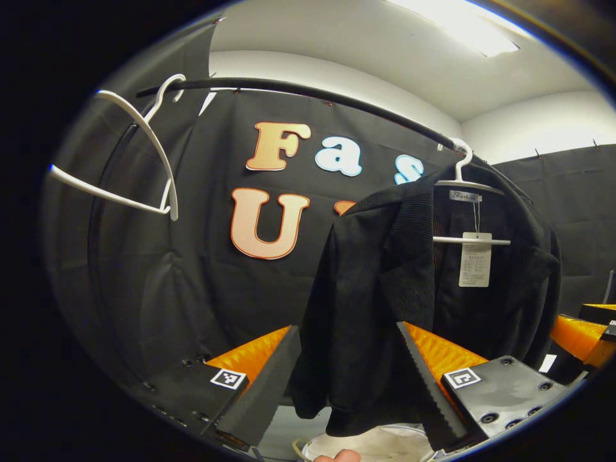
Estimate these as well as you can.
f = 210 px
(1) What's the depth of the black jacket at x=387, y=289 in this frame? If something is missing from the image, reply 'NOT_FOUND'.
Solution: It's 25.1cm away.
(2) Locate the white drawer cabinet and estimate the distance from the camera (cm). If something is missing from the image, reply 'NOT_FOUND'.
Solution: NOT_FOUND
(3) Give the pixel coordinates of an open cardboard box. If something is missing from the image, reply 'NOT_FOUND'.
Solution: NOT_FOUND
